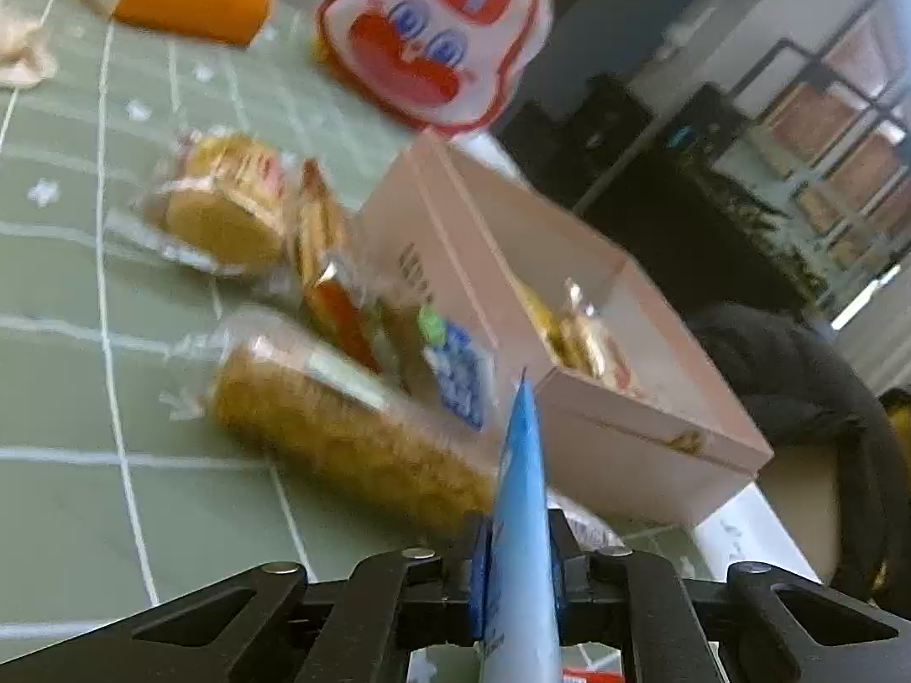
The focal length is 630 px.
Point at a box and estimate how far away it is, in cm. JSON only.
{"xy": [442, 221], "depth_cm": 29.7}
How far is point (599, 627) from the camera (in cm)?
9.9
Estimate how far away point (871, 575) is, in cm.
65.2
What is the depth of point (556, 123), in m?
2.482
